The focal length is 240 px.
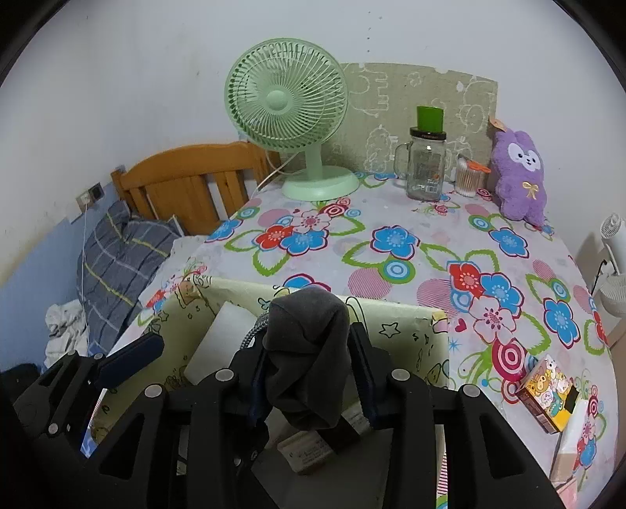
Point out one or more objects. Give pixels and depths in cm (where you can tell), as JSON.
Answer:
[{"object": "small cartoon carton", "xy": [548, 392]}, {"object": "green desk fan", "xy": [290, 110], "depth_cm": 32.2}, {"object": "purple plush toy", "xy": [518, 176]}, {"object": "dark grey cloth", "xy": [305, 313], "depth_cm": 8.5}, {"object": "glass jar mug", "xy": [425, 172]}, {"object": "cotton swab pot", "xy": [468, 180], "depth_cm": 41.8}]

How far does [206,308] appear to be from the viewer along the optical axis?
194mm

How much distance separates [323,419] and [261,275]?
26.1 centimetres

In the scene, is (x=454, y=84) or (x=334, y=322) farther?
(x=454, y=84)

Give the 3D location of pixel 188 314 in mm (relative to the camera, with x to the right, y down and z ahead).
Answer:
(-101, 39, 179)

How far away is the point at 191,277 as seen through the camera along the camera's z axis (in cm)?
18.3

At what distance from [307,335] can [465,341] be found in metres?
0.211

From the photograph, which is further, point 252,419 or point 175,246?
point 175,246

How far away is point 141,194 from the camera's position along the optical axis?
0.889 meters

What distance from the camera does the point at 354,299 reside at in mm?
146

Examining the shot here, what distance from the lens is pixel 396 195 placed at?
0.460 m

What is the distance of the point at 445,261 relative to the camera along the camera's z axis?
0.982 feet

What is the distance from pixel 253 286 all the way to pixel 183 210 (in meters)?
0.867

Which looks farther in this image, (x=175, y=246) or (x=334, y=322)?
(x=175, y=246)

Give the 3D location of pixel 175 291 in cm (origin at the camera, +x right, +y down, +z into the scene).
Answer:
(-10.9, 1.9, 17.1)

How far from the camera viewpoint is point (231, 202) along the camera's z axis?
754 millimetres

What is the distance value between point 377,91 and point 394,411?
59.4 centimetres

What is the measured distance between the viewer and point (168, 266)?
52.0cm
